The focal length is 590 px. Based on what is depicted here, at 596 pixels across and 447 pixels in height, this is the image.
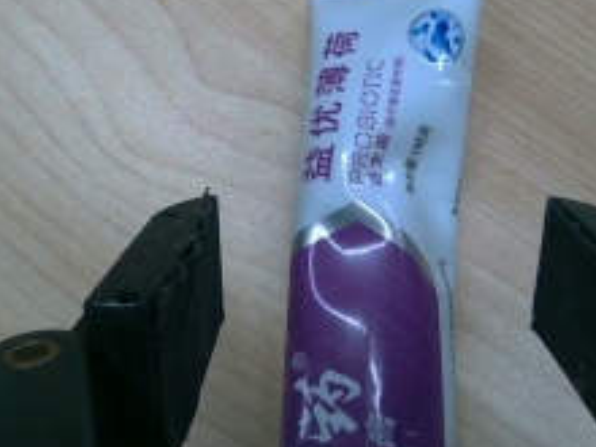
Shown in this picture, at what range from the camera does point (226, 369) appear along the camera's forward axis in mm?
136

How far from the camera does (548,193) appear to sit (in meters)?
0.143

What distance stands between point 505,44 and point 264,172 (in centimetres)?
7.2

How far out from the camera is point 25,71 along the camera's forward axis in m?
0.150

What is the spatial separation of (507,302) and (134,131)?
3.92 inches

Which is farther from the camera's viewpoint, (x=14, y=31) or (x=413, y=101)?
(x=14, y=31)

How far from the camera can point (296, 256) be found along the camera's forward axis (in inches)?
4.75

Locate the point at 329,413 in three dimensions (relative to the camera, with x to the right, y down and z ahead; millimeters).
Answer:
(6, 36, 112)

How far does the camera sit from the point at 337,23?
0.449 feet

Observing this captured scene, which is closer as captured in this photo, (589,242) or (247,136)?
(589,242)

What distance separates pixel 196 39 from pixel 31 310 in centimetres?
7.7

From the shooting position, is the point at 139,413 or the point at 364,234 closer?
the point at 139,413

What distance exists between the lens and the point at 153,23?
152 millimetres

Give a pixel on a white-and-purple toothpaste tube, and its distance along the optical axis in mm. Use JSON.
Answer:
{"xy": [372, 283], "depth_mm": 117}

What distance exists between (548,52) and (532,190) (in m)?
0.039

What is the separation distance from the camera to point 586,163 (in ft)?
0.474

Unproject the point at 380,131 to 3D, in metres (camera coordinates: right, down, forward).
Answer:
(0.018, -0.019, 0.122)

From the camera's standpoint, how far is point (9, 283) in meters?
0.140
